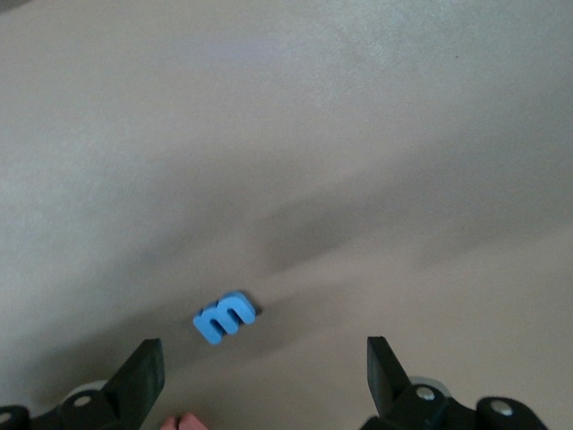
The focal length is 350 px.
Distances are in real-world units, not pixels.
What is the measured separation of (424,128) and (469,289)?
11.3 centimetres

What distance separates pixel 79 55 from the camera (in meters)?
0.18

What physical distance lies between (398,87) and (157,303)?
0.20 metres

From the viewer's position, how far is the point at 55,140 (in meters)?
0.20

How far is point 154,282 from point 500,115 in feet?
0.77

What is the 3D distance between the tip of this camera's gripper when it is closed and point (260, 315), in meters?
0.07

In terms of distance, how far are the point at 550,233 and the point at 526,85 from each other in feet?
0.31

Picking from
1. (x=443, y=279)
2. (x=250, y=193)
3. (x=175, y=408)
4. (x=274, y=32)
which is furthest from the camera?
(x=175, y=408)

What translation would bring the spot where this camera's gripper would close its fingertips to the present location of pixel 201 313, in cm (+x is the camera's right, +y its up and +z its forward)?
(-4.5, -0.3, 6.0)

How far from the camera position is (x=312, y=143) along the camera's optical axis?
7.88 inches

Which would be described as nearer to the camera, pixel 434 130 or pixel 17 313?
pixel 434 130

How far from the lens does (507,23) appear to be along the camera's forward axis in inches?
7.28

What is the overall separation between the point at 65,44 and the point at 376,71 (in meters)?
0.17

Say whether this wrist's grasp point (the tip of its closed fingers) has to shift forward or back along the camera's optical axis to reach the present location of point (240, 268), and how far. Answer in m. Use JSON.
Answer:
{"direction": "forward", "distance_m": 0.058}

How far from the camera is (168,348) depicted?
23.7 centimetres

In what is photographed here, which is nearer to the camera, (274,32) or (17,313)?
(274,32)

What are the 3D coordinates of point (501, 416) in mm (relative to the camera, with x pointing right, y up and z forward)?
(57, -53, 92)

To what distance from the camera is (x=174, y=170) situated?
20.2 centimetres

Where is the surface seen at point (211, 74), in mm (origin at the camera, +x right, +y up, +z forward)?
(-42, 77, 188)

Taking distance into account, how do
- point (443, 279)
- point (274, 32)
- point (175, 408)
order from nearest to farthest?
point (274, 32) < point (443, 279) < point (175, 408)

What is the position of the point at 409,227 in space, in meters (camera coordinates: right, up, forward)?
(0.076, -0.007, 0.217)

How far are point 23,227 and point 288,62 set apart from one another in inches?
7.34

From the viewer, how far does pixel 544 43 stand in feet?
0.62

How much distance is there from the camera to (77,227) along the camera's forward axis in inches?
8.27

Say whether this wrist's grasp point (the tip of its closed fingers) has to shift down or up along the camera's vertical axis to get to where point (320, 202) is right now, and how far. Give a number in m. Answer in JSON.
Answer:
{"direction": "up", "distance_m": 0.068}

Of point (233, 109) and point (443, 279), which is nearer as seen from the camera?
point (233, 109)

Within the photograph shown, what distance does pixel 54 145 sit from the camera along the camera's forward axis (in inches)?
7.71
